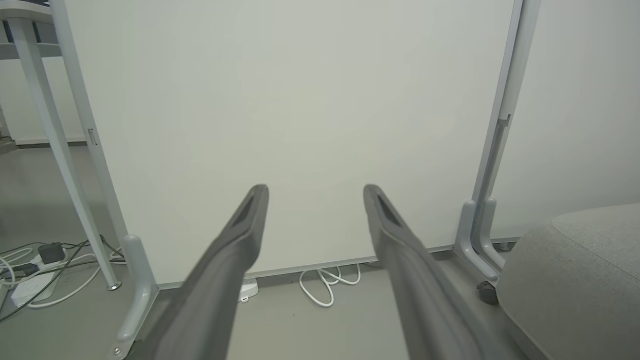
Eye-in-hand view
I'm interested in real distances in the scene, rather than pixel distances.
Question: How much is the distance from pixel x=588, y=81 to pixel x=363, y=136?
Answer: Straight line: 27.7 inches.

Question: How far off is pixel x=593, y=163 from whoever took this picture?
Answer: The depth is 31.6 inches.

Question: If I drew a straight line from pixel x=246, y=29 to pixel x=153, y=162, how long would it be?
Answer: That's roughly 14.1 inches.

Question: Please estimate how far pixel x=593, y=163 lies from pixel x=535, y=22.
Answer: It's about 22.4 inches.

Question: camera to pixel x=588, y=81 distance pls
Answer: About 26.6 inches.

